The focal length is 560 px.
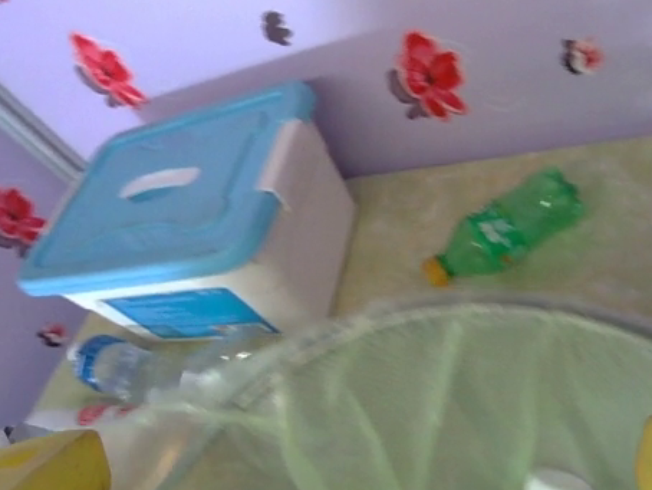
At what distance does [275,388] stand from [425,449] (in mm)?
85

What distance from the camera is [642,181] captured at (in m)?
0.52

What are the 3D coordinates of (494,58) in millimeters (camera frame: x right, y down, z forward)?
(173, -192, 559)

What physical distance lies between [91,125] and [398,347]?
0.75 metres

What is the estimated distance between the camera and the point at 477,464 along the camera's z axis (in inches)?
10.95

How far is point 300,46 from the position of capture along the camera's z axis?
24.30 inches

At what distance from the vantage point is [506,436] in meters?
0.26

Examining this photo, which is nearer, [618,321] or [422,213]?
[618,321]

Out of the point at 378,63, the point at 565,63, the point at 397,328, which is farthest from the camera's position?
the point at 378,63

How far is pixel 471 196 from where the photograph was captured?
0.62 m

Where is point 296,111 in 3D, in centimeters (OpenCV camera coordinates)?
(-2.9, -13.3, 55.5)

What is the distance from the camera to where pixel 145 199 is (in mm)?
598

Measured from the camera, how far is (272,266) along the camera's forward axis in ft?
1.69

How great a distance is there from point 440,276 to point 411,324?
325mm

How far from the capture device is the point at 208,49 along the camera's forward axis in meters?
0.66

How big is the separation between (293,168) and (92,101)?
41.8 cm

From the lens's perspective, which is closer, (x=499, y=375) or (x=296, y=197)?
(x=499, y=375)

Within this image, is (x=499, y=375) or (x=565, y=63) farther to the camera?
(x=565, y=63)

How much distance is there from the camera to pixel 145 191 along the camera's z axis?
1.991 feet

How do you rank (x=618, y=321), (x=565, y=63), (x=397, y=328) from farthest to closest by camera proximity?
1. (x=565, y=63)
2. (x=397, y=328)
3. (x=618, y=321)

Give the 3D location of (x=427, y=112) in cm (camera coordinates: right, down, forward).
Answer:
(11.8, -15.3, 64.0)

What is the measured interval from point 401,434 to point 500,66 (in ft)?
1.43

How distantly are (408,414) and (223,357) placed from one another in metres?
0.40
